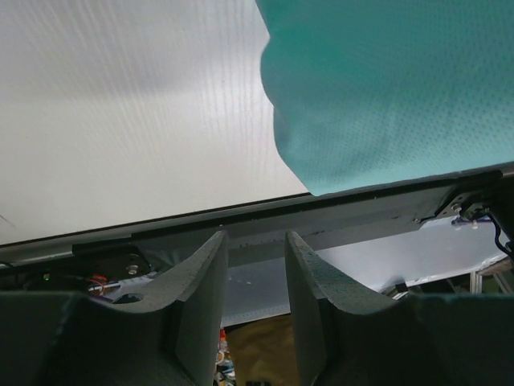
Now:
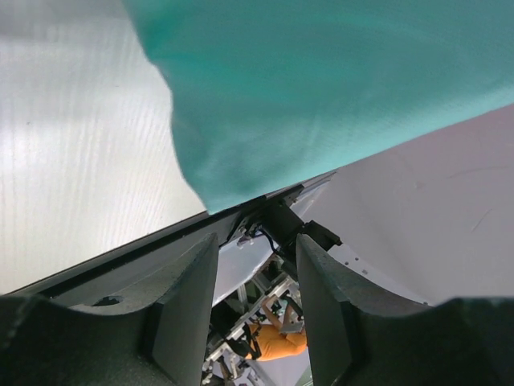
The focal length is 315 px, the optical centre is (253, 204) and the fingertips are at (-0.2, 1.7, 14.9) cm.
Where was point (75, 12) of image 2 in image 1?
out of view
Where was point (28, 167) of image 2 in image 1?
[227, 115]
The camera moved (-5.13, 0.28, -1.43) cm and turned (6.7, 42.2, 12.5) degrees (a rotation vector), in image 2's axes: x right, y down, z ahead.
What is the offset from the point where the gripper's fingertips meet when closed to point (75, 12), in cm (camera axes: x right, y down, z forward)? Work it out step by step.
Match in image 1: out of view, so can't triangulate
Estimated depth ≈ 13.0 cm
Right of the camera ≈ -7.4 cm
Down from the camera ≈ -8.1 cm
From the fingertips = (right, down, depth) − fingertips = (-7.4, -8.1, 13.0) − (-0.2, 1.7, 14.9) = (-7.2, -9.8, -1.9) cm
Would the fingertips close on that exact spot? no
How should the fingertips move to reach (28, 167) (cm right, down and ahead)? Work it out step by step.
Match in image 1: (227, 115)
Lens distortion: small
With the camera's turn undone = (227, 115) rotated by (-6.7, -42.2, -12.5) degrees = (-104, 168)
Disparity in x = -104 − 28 = -132 px
Pixels from centre = -104 − 253 = -357 px
Depth = (focal length × move right − pixels from centre × move ahead) / disparity = (315 × (-5.13) − (-357) × (-1.43)) / (-132) = (-1615.95 − 510.51) / (-132) = -2126.46 / (-132) = 16.1 cm
Right of the camera = (x − centre x) × depth / focal length = (28 − 253) × 16.1 / 315 = -11.5 cm
Down from the camera = (y − centre y) × depth / focal length = (167 − 204) × 16.1 / 315 = -1.9 cm
From the fingertips = (right, down, depth) − fingertips = (-11.5, -1.9, 16.1) − (-0.2, 1.7, 14.9) = (-11.3, -3.6, 1.2) cm
Would the fingertips close on that exact spot? no
